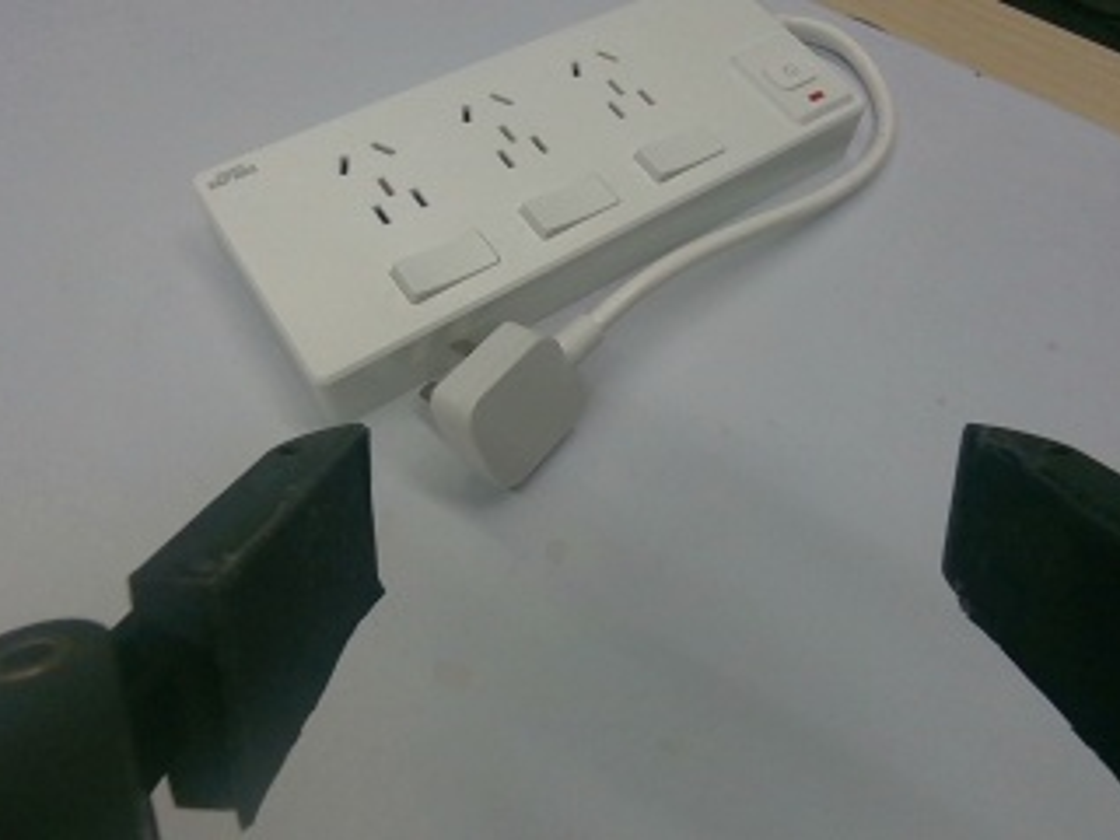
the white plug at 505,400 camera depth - 196 mm
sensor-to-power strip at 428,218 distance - 228 mm
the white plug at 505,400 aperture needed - 38 mm
